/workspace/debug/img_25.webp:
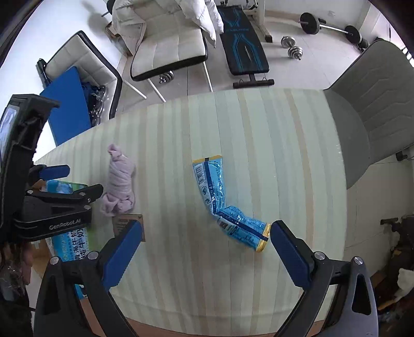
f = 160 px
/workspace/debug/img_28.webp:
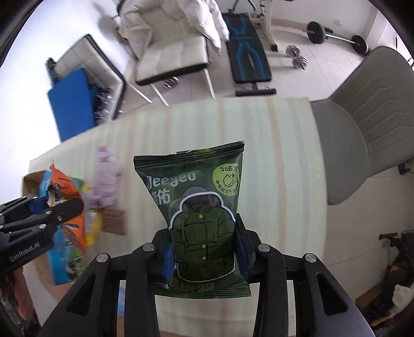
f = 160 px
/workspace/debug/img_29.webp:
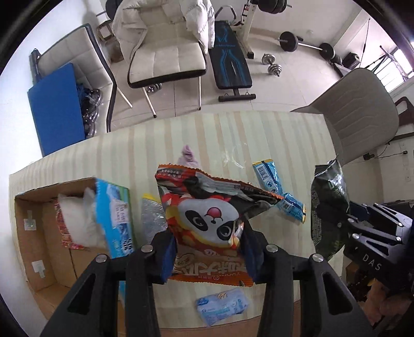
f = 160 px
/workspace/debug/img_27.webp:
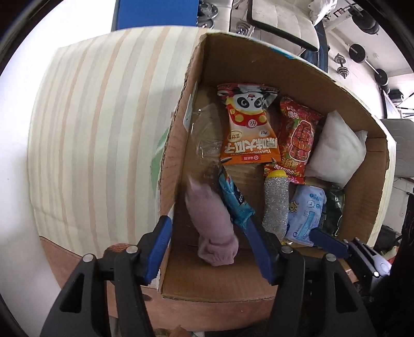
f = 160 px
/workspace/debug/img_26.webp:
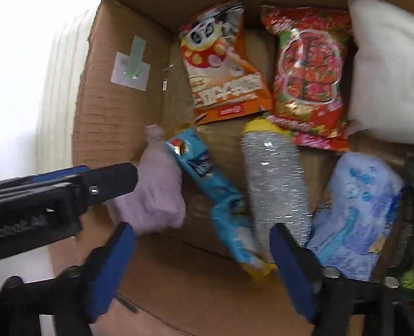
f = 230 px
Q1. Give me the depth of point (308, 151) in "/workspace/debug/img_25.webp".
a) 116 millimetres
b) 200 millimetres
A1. b) 200 millimetres

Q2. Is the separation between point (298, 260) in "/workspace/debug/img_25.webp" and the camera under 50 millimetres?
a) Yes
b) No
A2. b) No

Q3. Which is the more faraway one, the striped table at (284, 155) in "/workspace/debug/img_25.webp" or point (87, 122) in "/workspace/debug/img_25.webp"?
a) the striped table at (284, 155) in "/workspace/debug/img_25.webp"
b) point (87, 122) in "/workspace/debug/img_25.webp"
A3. b) point (87, 122) in "/workspace/debug/img_25.webp"

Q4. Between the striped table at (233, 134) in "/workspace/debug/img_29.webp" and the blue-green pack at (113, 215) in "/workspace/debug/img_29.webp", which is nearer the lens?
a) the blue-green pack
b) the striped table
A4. a) the blue-green pack

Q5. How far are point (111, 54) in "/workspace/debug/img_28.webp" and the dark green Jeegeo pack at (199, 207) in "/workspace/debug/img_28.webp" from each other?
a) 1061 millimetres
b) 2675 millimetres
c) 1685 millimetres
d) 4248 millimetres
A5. c) 1685 millimetres

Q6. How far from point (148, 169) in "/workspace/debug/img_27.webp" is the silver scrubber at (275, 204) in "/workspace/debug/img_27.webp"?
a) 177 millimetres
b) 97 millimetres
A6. a) 177 millimetres

